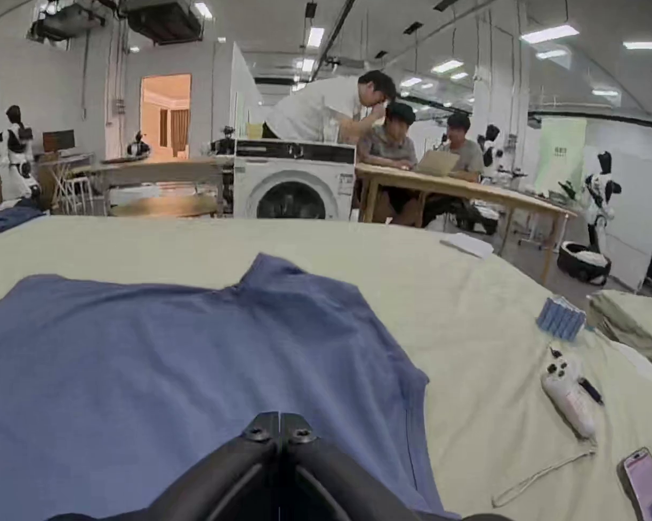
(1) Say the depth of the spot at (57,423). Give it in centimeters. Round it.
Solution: Approx. 17 cm
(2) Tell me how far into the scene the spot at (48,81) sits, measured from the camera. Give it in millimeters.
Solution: Approx. 3070 mm
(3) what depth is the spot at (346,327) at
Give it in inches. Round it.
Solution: Approx. 14 in
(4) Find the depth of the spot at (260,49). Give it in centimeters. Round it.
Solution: Approx. 654 cm
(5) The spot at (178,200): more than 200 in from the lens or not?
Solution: No
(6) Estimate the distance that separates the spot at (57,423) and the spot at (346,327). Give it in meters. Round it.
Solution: Approx. 0.34 m
